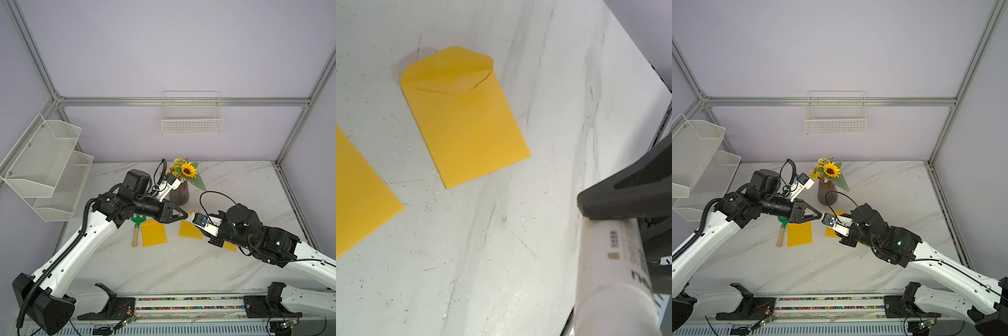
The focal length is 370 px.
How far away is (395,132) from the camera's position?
0.407 meters

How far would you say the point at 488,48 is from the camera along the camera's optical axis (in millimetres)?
484

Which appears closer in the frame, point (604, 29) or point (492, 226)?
point (492, 226)

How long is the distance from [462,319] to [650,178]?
279 mm

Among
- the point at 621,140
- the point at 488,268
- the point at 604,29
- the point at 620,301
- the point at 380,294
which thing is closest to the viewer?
the point at 620,301

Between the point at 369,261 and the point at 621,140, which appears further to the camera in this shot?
the point at 621,140

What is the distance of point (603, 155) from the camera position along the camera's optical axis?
528 millimetres

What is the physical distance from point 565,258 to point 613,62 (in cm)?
32.6

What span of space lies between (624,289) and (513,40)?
1.477 ft

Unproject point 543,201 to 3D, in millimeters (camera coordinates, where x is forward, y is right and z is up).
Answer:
(460, 50, -39)

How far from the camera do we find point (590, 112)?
1.765ft

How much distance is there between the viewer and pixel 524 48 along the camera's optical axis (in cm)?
51.2

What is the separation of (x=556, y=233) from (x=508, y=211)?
66 millimetres

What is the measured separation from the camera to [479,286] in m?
0.400

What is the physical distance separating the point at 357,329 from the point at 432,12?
12.27 inches

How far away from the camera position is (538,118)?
491mm

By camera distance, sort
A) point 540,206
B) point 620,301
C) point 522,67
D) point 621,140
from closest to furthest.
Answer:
point 620,301 → point 540,206 → point 522,67 → point 621,140

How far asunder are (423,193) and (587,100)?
10.51 inches

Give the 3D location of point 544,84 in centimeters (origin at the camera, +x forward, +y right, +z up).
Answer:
(51.1, 5.8, 10.7)

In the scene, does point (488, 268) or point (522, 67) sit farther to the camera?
point (522, 67)

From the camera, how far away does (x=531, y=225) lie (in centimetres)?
44.4

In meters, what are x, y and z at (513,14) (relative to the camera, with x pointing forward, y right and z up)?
(0.518, 0.015, 0.198)

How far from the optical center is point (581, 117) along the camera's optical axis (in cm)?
52.8
